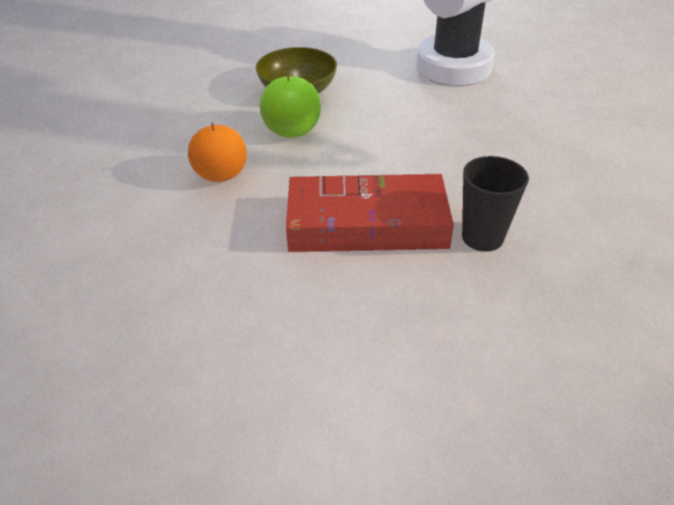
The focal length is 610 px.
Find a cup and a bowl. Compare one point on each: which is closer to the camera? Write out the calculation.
Cup: at (490, 207), depth ≈ 61.6 cm
Bowl: at (298, 66), depth ≈ 95.2 cm
Compare the depths: 61.6 < 95.2
Closer to the camera: cup
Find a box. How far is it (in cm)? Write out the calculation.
Position in the image: (368, 213)
Edges: (286, 214), (449, 211)
Size in pixels = √((449 − 286)² + (214 − 211)²) = 163 px
Physical size ≈ 17.8 cm
Depth = focal length × physical size / size in pixels = 610 × 17.8 / 163 = 66.6 cm
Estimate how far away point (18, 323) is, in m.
0.603
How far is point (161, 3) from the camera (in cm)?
117.9
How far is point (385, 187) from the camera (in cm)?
69.4
